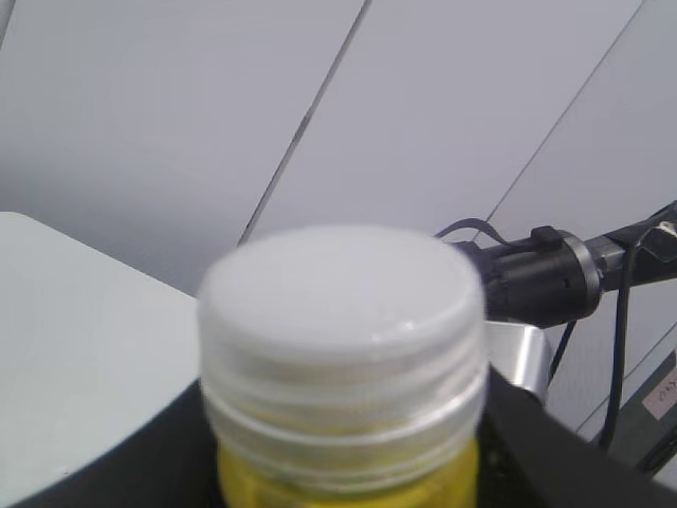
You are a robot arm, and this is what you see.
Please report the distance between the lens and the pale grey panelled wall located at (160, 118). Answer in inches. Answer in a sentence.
The z-distance from the camera to the pale grey panelled wall located at (160, 118) is 28.7 inches.
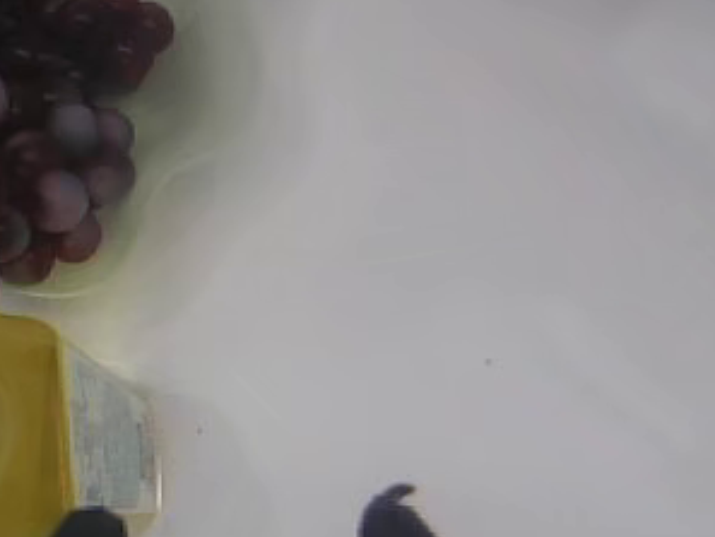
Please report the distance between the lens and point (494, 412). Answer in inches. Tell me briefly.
The z-distance from the camera to point (494, 412) is 15.9 inches.
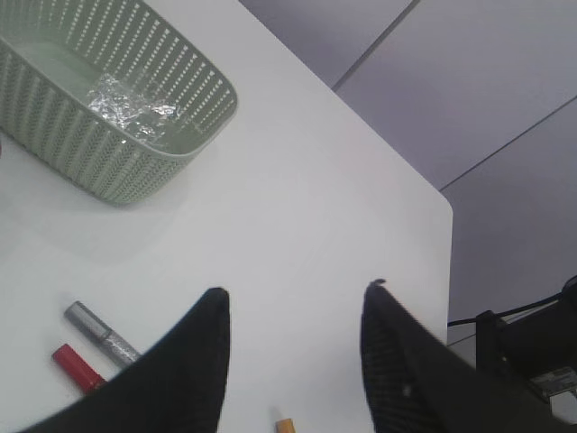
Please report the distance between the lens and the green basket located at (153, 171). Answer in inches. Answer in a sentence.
The z-distance from the camera to the green basket located at (153, 171) is 13.3 inches.
